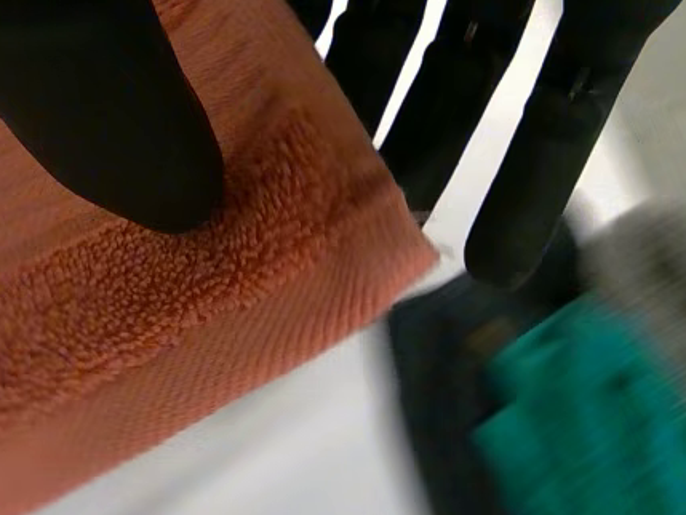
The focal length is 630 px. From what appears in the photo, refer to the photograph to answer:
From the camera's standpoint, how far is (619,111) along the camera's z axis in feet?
1.956

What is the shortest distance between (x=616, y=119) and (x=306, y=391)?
1.460 feet

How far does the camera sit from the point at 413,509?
1.081 ft

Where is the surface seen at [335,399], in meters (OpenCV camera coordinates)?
(-0.004, 0.071, 0.314)

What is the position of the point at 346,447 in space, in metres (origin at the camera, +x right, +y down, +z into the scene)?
(0.001, 0.095, 0.314)

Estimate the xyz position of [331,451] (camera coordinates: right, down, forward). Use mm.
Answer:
(-6, 96, 309)

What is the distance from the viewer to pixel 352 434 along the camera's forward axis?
31.6 cm

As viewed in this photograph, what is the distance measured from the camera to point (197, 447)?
0.273m

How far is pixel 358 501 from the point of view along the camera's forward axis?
31.4 centimetres

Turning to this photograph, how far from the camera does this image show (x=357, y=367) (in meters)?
0.323

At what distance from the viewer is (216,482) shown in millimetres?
276

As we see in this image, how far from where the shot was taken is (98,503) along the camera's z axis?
0.247 metres

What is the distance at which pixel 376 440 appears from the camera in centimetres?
32.3

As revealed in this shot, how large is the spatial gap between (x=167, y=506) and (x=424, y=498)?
129 mm
